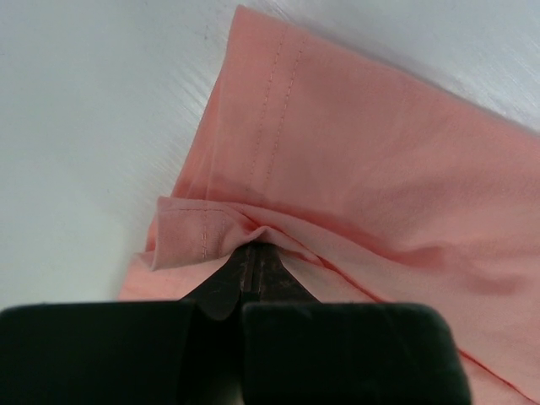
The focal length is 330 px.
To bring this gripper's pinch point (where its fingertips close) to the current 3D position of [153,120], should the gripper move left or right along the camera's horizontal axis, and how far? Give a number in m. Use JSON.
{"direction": "left", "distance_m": 0.043}

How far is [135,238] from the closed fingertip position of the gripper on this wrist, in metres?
0.066

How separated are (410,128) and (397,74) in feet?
0.061

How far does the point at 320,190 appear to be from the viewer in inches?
5.13

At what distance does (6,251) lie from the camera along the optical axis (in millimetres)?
194

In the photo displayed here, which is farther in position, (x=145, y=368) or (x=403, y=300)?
(x=403, y=300)

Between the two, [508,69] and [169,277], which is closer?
[508,69]

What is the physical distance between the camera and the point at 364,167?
0.123 meters

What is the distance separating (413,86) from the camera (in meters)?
0.108

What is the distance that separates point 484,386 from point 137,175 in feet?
0.636

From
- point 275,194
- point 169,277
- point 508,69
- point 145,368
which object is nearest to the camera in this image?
point 145,368

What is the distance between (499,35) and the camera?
0.325 feet

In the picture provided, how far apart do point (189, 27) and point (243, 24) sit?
2.1 centimetres

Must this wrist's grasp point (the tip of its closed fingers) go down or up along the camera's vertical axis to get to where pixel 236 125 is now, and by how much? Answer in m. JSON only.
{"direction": "up", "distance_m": 0.047}

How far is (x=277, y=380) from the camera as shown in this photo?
0.098 ft

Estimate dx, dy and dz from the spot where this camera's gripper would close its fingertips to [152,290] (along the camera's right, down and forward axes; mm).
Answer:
(-57, 28, 23)

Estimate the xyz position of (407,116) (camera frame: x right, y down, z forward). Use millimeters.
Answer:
(46, -31, 112)

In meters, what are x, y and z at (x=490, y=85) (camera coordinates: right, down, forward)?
(0.071, -0.039, 0.105)

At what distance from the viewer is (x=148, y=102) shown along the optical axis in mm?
132

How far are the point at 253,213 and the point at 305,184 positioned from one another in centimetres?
2.4

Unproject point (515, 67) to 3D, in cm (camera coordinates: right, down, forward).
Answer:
(7.6, -4.4, 10.2)

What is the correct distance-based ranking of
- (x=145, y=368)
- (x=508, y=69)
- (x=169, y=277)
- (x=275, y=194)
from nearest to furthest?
(x=145, y=368) < (x=508, y=69) < (x=275, y=194) < (x=169, y=277)

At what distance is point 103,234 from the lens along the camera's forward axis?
0.561 feet

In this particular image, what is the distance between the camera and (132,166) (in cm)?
14.8

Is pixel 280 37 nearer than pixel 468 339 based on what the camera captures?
Yes

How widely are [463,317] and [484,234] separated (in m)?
0.039

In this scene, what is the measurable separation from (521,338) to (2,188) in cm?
25.9
